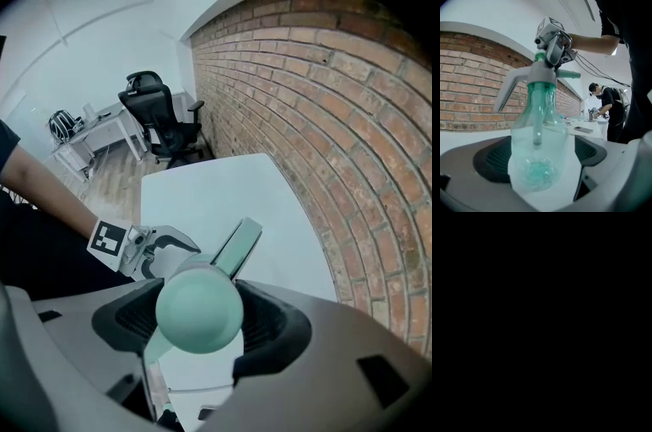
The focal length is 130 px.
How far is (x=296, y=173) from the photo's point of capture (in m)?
0.447

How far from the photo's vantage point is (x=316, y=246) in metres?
0.389

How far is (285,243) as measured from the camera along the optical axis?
0.395 m

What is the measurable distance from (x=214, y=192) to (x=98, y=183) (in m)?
2.016

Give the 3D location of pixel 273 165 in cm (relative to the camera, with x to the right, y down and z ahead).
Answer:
(26.3, -23.2, 54.9)

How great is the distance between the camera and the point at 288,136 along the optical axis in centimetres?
42.0

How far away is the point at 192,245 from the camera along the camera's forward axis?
0.828 feet

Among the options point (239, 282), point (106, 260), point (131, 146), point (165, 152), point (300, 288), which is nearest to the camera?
point (239, 282)

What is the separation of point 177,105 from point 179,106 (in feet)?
0.084

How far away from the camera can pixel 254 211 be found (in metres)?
0.442

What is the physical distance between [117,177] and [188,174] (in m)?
1.634

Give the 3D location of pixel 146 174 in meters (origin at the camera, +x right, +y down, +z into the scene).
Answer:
(-0.880, -0.550, 1.475)

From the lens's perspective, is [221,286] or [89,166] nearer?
[221,286]

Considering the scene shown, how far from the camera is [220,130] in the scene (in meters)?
1.088

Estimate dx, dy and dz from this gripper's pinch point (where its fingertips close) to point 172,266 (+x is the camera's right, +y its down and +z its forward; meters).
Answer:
(-0.109, 0.101, 0.254)

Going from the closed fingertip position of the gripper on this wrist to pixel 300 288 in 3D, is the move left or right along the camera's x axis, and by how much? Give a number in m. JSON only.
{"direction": "right", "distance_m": 0.286}

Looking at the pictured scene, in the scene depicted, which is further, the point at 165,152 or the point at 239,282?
the point at 165,152

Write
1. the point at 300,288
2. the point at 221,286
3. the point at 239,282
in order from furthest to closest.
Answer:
the point at 300,288 > the point at 239,282 > the point at 221,286

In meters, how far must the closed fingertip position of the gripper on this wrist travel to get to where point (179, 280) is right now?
0.032

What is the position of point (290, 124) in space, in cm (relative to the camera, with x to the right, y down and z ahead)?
(28.3, -33.5, 38.9)

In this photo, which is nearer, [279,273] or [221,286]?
[221,286]

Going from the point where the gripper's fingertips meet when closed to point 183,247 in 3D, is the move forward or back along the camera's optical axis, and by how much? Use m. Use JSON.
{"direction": "forward", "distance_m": 0.155}

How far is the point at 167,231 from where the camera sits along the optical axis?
0.795ft

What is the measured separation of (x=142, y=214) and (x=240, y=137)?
29.93 inches

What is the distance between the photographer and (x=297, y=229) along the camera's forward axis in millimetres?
417

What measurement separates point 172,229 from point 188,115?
187.5cm

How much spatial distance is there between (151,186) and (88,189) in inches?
73.41
